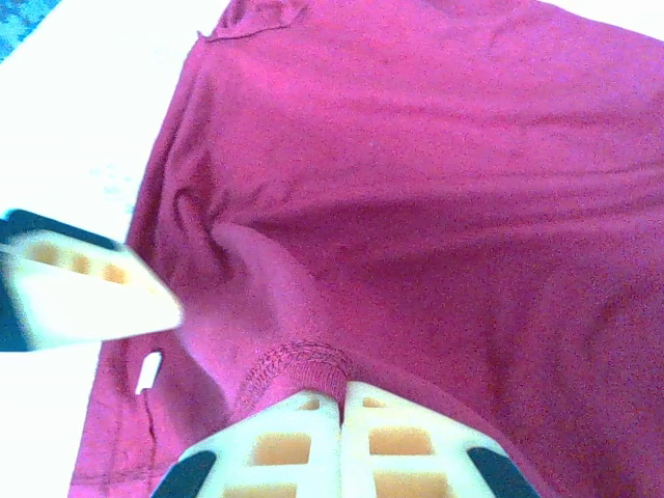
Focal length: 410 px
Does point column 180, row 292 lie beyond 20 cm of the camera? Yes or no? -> yes
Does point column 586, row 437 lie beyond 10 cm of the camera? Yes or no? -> yes
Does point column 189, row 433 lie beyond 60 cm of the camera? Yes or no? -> no
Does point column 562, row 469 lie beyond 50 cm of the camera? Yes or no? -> no
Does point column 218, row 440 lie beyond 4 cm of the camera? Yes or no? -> yes
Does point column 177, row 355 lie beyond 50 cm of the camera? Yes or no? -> no
